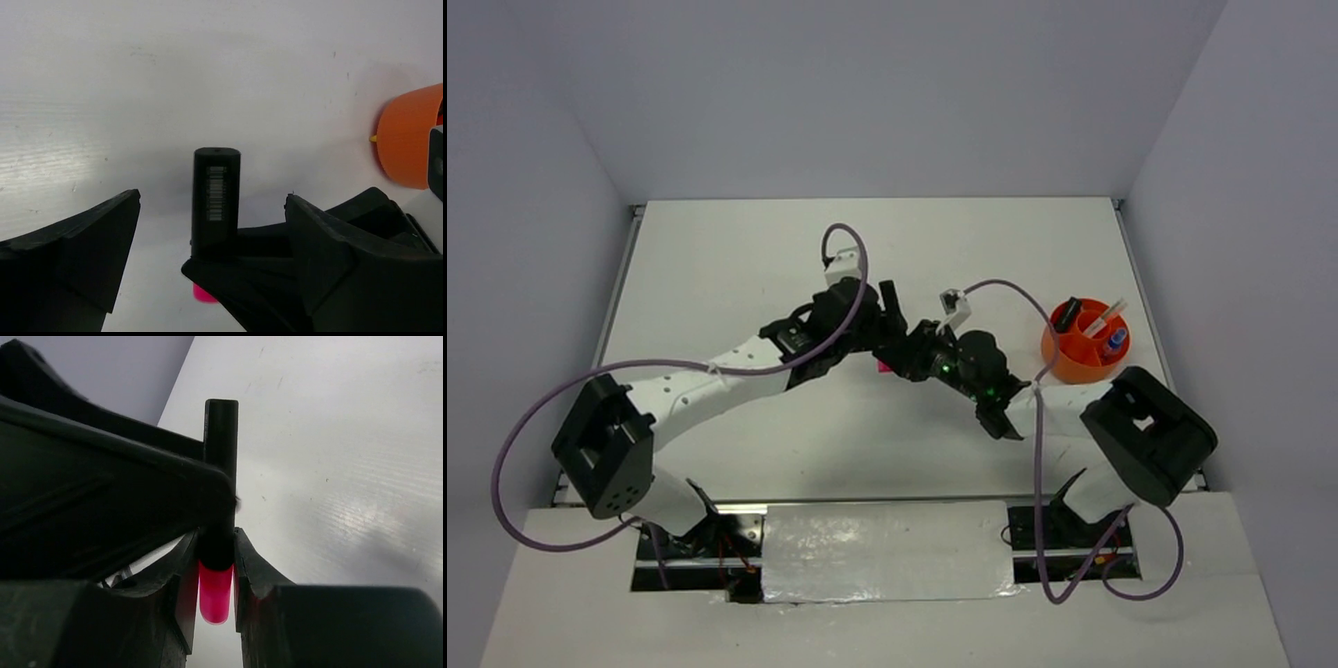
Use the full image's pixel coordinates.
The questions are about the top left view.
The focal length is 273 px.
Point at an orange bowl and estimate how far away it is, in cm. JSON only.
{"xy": [412, 138], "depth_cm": 33.6}
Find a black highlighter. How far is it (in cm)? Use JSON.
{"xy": [216, 204], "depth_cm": 15.2}
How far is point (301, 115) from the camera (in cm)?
35.6
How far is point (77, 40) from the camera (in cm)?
25.4
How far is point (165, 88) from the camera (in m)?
0.287
